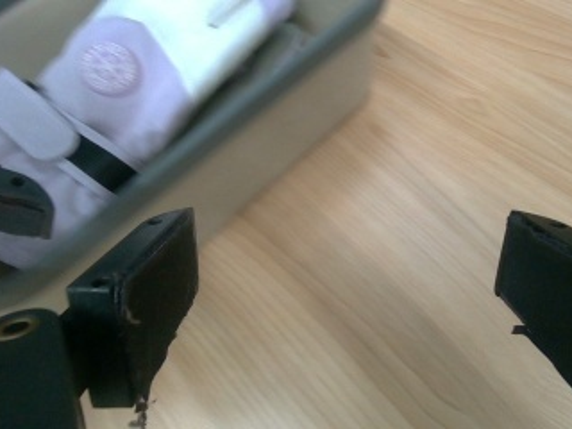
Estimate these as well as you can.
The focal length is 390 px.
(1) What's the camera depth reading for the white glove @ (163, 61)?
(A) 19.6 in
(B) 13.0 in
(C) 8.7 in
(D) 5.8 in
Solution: (C) 8.7 in
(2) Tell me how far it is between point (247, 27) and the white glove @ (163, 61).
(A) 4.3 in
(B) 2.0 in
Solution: (B) 2.0 in
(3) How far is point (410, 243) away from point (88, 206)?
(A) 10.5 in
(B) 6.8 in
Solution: (B) 6.8 in
